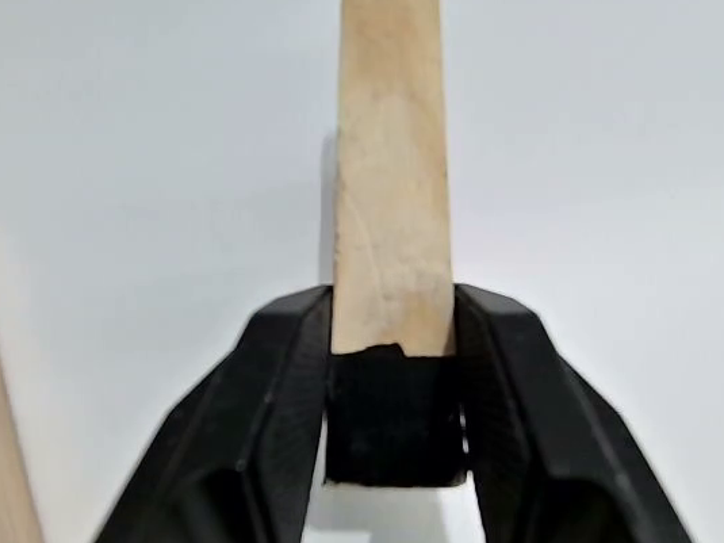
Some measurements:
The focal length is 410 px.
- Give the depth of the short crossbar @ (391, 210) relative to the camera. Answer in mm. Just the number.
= 96
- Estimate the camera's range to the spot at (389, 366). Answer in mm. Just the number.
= 85
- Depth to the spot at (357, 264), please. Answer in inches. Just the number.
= 4
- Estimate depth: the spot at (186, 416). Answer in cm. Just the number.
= 6
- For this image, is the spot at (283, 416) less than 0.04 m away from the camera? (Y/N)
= N
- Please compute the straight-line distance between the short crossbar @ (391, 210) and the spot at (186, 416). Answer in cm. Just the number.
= 6
